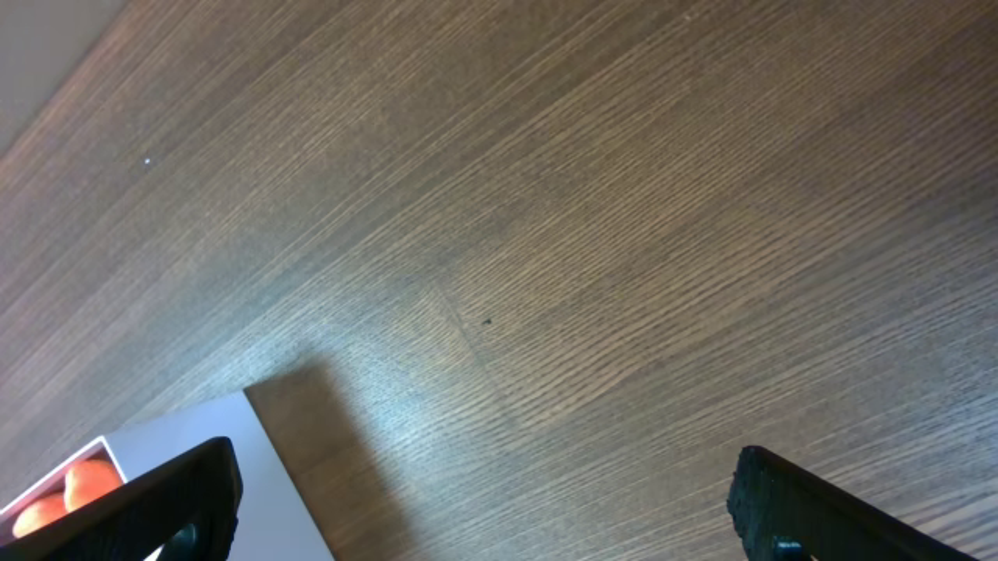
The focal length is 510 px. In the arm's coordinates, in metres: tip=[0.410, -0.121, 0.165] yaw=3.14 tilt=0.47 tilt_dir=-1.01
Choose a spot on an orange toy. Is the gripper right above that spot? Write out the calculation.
Orange toy: pixel (91, 476)
Going straight down, the gripper lands at: (585, 335)
Gap right in the picture ~ -0.251 m
Gap up in the picture ~ -0.076 m
Picture right, in the arm's axes = (cos(yaw), sin(yaw)) = (cos(3.14), sin(3.14)) = (-1.000, 0.002)
Picture up, in the arm's axes = (-sin(yaw), cos(yaw)) = (-0.002, -1.000)
Move = gap right * picture right + gap up * picture up = -0.251 * (-1.000, 0.002) + (-0.076) * (-0.002, -1.000) = (0.251, 0.075) m
Goal = tip + move = (0.410, -0.121) + (0.251, 0.075) = (0.661, -0.046) m
Length of the move = sqrt(0.251**2 + 0.075**2) = 0.262 m
Lined up (within 0.02 m)? 0.262 >= 0.02, so no
